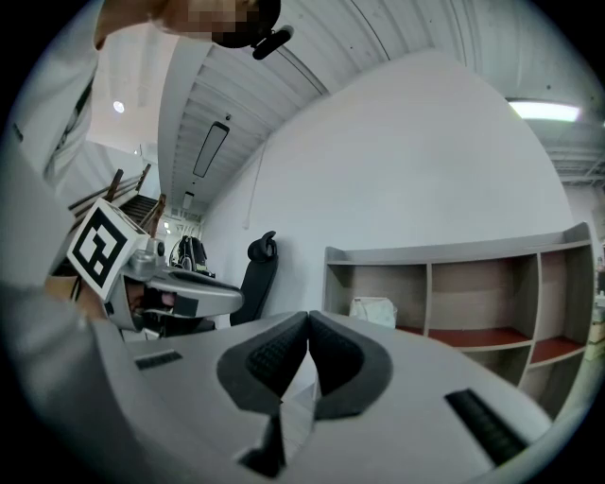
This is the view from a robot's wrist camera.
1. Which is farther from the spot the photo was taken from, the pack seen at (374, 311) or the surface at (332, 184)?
The surface at (332, 184).
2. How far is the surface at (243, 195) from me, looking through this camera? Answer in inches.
62.0 inches.
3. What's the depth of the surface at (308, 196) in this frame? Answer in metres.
0.810 metres.
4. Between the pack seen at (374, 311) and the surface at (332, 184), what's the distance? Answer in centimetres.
60.9 centimetres.
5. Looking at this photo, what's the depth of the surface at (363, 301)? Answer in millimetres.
416 millimetres.
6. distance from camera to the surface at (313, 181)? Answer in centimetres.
81.1 centimetres.
